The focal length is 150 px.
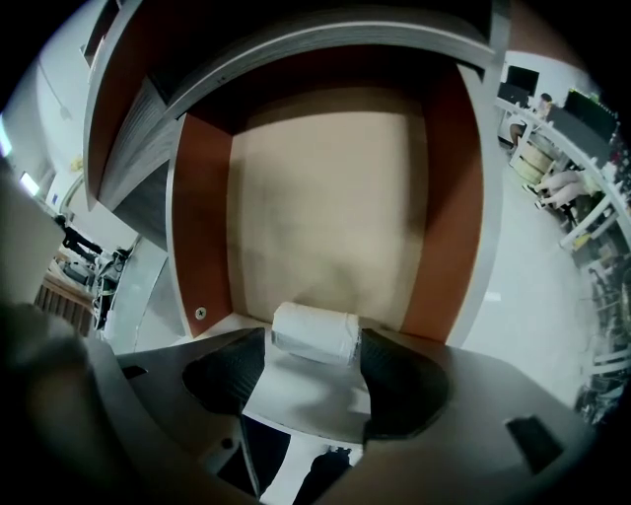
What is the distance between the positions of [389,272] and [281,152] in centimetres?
12.6

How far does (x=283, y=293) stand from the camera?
0.131 m

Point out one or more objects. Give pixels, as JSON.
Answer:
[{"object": "small white roll", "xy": [314, 331]}, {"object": "open desk drawer", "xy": [325, 197]}]

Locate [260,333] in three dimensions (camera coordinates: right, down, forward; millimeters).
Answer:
(-33, 50, 85)

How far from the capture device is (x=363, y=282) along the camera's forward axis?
112 millimetres

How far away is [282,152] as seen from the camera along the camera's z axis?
4.01 inches

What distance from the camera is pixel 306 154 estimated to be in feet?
0.324

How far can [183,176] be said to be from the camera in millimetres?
78

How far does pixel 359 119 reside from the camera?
0.083 m

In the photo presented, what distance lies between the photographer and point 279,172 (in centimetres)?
10.7

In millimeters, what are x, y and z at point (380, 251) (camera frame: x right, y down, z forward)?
(50, -3, 104)

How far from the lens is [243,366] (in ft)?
0.206

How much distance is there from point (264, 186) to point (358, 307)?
0.126 meters

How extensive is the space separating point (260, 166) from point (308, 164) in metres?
0.040

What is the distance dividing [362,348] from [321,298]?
0.174 feet
